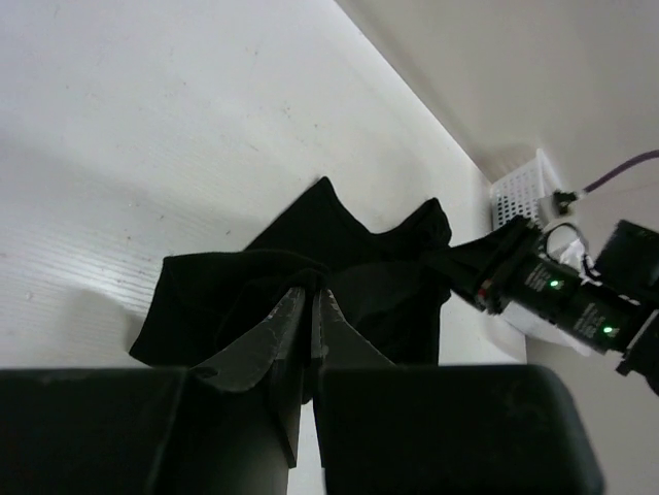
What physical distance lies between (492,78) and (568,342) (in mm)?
457

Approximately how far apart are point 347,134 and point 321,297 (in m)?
0.38

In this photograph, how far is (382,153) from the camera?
52.3 centimetres

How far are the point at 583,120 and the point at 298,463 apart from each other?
781mm

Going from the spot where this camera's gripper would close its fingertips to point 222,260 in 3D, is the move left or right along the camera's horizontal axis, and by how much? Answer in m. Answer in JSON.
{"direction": "left", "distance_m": 0.052}

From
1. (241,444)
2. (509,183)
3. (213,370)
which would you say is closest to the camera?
(241,444)

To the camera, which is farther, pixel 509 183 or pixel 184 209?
pixel 509 183

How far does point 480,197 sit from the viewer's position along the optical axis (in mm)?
757

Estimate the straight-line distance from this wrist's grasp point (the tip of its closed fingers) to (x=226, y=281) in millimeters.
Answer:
91

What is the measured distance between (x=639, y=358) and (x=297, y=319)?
1.172ft

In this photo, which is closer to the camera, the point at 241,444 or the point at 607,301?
the point at 241,444

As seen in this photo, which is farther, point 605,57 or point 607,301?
point 605,57

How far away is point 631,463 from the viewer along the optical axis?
2.212 ft

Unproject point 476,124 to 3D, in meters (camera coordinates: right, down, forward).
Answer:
(0.279, -0.233, 0.722)

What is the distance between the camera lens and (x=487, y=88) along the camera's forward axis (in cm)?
64.4

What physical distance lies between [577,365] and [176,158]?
0.83 metres

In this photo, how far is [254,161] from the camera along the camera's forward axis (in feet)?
1.18

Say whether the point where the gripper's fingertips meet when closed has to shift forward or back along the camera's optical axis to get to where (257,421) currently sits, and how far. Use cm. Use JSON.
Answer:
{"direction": "back", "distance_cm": 10.0}

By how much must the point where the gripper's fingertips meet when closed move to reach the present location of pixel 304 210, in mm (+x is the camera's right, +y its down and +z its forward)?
(-12, -58, 242)

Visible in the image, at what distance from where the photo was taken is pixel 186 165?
30.7 centimetres

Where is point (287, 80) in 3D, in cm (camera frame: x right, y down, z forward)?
(-3.5, -17.7, 41.1)

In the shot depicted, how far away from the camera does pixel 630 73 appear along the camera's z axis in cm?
58.2

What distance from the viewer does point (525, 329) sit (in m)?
0.76

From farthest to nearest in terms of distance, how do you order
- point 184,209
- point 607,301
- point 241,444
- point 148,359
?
point 607,301 → point 184,209 → point 148,359 → point 241,444

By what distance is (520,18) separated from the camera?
1.735 ft

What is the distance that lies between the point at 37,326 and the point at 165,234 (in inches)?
3.77

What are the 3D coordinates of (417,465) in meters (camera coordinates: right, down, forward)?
(0.007, 0.016, 0.029)
